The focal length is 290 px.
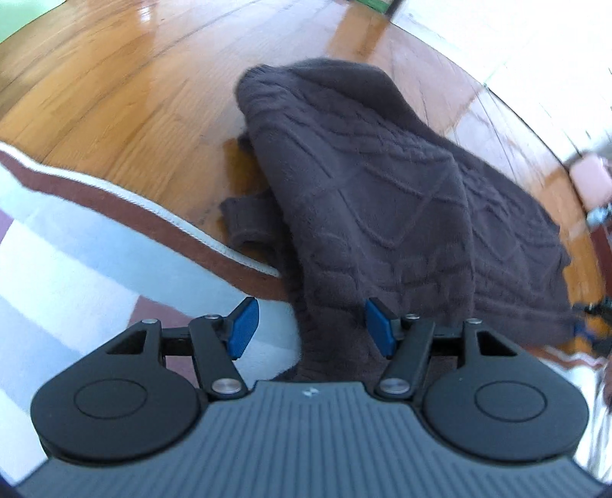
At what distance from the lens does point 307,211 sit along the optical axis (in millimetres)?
171

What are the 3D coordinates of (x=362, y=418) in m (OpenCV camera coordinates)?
(0.011, 0.036, 0.050)

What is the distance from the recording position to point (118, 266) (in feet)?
0.529

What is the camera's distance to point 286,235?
0.656ft

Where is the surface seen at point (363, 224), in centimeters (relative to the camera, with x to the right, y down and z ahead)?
(3.9, -1.2, 20.2)

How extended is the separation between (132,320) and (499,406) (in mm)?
186

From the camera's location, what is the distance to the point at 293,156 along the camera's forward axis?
18.6cm

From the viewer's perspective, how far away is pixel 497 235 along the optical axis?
0.286 meters

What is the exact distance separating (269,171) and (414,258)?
0.398 ft

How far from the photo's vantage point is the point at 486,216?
291 millimetres

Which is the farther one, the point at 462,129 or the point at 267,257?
the point at 462,129

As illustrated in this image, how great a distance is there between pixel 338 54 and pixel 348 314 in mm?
462

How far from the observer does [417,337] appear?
0.084 m

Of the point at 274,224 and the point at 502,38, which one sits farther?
the point at 502,38

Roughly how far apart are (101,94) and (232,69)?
0.536 ft

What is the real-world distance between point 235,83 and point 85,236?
0.235 m

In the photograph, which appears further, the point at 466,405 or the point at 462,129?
the point at 462,129

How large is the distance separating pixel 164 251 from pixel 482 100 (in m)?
0.944

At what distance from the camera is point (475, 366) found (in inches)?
2.43

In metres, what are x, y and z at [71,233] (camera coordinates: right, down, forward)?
(-0.173, -0.006, 0.155)

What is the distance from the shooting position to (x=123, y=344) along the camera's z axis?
0.074 metres

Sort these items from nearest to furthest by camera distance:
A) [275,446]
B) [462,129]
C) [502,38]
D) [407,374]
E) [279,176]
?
[275,446] < [407,374] < [279,176] < [462,129] < [502,38]

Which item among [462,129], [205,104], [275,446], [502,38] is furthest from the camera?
[502,38]
